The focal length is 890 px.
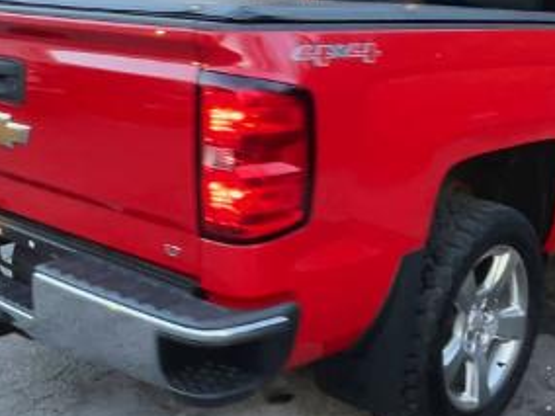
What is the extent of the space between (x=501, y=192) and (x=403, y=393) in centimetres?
105

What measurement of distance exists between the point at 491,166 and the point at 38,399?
6.16 ft

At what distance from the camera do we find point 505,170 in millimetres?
3329

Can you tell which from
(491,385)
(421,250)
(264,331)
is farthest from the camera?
(491,385)

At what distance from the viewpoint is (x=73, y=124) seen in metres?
2.54

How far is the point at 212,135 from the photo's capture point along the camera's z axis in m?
2.18

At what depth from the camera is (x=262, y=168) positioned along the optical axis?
7.12ft

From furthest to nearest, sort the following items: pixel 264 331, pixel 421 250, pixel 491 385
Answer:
pixel 491 385 → pixel 421 250 → pixel 264 331

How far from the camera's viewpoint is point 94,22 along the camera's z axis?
2420 millimetres

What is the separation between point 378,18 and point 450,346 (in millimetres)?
1114

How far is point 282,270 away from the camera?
2264 millimetres

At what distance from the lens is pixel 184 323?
2.20 m

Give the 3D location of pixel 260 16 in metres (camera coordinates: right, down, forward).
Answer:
(-0.04, -0.47, 2.17)

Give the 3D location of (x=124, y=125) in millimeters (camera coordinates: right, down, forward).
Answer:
(-408, -220, 2386)

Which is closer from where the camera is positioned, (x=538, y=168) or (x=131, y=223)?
(x=131, y=223)

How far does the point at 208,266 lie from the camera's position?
228cm

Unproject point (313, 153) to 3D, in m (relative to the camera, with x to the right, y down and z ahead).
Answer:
(0.09, -0.14, 2.22)

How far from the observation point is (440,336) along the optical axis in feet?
8.90

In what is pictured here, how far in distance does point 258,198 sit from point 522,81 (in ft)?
3.98

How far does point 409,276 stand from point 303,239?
485 mm

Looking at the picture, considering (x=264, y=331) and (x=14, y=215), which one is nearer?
(x=264, y=331)

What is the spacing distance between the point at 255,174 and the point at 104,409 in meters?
1.48

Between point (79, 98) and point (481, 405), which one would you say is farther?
point (481, 405)
